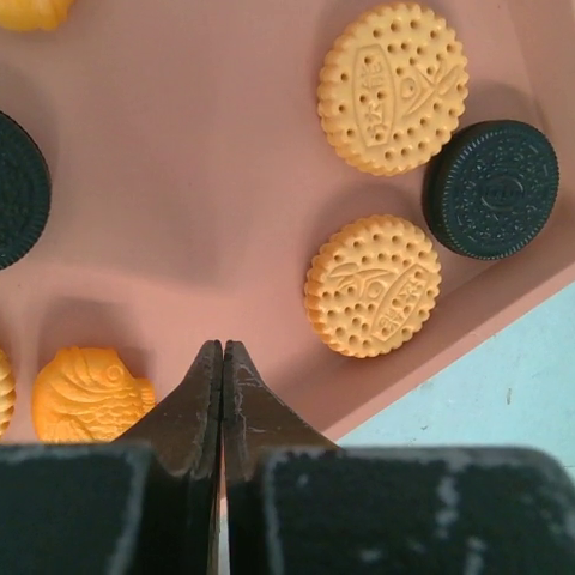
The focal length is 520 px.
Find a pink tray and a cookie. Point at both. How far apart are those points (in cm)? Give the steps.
Pink tray: at (161, 95), depth ≈ 14.4 cm
Cookie: at (393, 77), depth ≈ 15.1 cm
Offset across the image ≈ 6.8 cm
Depth offset = 15.1 − 14.4 = 0.7 cm
Total distance = √(offset across the image² + depth offset²) = √(6.8² + 0.7²) = 6.8 cm
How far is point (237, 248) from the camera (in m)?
0.16
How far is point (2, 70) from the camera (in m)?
0.13
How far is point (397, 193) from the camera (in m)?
0.17
